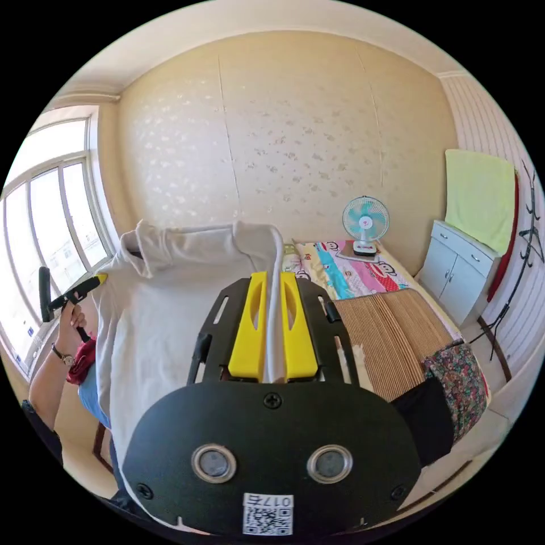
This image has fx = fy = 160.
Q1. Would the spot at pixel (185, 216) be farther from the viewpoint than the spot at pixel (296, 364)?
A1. Yep

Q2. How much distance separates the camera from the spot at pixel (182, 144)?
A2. 117.1 cm

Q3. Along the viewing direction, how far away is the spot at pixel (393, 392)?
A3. 41.0 cm

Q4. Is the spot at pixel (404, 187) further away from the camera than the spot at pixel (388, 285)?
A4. Yep

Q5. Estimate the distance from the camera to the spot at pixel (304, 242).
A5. 171.8 cm

